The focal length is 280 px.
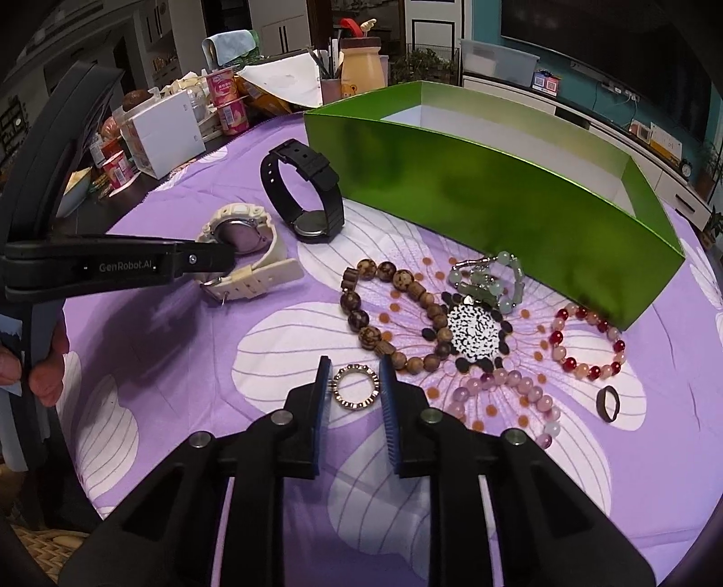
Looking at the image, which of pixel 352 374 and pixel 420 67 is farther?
pixel 420 67

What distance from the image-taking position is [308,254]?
0.18 meters

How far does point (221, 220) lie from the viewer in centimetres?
15.9

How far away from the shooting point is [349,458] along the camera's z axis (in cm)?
10.5

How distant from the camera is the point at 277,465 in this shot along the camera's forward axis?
6.2 centimetres

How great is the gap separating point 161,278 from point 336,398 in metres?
0.10

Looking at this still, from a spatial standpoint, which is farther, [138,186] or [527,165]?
[138,186]

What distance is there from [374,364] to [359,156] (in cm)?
13.9

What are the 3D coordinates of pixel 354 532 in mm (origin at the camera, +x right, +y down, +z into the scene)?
(-1, 99, 83)

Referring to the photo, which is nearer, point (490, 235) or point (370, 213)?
point (490, 235)

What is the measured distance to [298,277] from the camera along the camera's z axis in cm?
16.4

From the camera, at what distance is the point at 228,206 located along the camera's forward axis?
0.528 ft

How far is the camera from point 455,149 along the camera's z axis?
0.13 meters

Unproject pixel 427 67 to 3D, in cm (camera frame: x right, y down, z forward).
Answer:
(47.2, -152.0, 135.6)

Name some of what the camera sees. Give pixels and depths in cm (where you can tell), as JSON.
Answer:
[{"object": "small gold ring", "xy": [355, 386]}, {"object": "watch", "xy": [246, 235], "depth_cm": 17.6}, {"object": "wooden bead bracelet", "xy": [398, 312]}, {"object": "dark ring", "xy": [608, 404]}, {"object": "pink bead bracelet", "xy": [511, 398]}, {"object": "red bead bracelet", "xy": [588, 343]}]

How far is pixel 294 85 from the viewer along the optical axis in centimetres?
36.8

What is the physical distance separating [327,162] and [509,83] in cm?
176.2

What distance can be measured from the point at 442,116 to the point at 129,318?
0.40m
